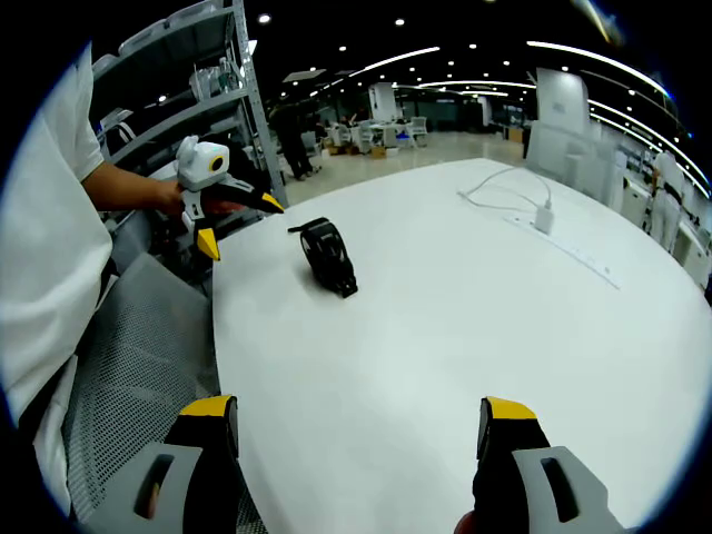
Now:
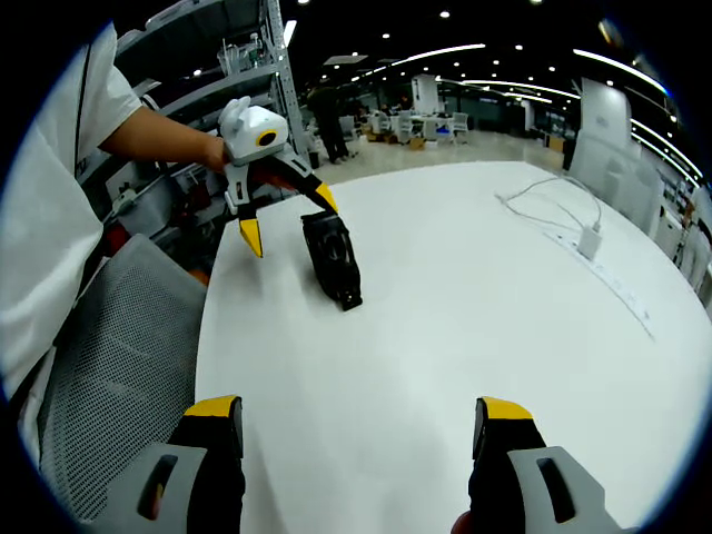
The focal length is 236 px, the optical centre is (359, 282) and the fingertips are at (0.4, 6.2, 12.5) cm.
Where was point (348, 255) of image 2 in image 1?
[342, 252]
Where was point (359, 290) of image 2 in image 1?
[354, 279]
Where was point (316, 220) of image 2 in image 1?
[312, 227]
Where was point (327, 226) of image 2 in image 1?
[323, 230]
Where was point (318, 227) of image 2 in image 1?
[315, 232]
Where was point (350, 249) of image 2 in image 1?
[344, 248]
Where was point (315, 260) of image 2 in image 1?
[312, 261]
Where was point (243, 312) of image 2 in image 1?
[250, 314]
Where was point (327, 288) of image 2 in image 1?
[326, 282]
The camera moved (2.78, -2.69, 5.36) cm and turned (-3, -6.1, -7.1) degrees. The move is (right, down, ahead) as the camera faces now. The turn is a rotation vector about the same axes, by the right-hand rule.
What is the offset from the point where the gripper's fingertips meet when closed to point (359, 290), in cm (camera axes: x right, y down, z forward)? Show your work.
Same point in image 1: (354, 279)
Lens distortion: small
Without the rotation = (354, 279) rotated by (3, 6.1, 7.1) degrees = (380, 268)
Disparity in y = 268 - 290 = -22 px
Pixels from centre = 268 - 282 = -14 px
Depth = (focal length × move down - pixels from centre × move ahead) / disparity = (236 × (-2.69) - (-14) × 5.36) / (-22) = (-634.84 - (-75.04)) / (-22) = -559.8 / (-22) = 25.4 cm
Right of the camera = (x - centre x) × depth / focal length = (359 - 359) × 25.4 / 236 = 0.0 cm
Down from the camera = (y - centre y) × depth / focal length = (290 - 282) × 25.4 / 236 = 0.9 cm
Offset = (right, down, depth) - fingertips = (0.0, 0.9, 25.4) - (0.4, 6.2, 12.5) = (-0.4, -5.3, 12.9) cm
Between the fingers? no
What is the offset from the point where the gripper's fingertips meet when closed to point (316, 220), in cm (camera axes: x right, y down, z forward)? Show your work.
Same point in image 1: (312, 227)
Lens distortion: small
Without the rotation = (312, 227) rotated by (3, 6.1, 7.1) degrees = (345, 211)
Disparity in x = 345 - 316 = 29 px
Pixels from centre = 345 - 359 = -14 px
Depth = (focal length × move right - pixels from centre × move ahead) / disparity = (236 × 2.78 - (-14) × 5.36) / 29 = (656.08 - (-75.04)) / 29 = 731.12 / 29 = 25.2 cm
Right of the camera ≈ -4.8 cm
Down from the camera ≈ -6.8 cm
Offset = (right, down, depth) - fingertips = (-4.8, -6.8, 25.2) - (0.4, 6.2, 12.5) = (-5.2, -13.0, 12.7) cm
Between the fingers? no
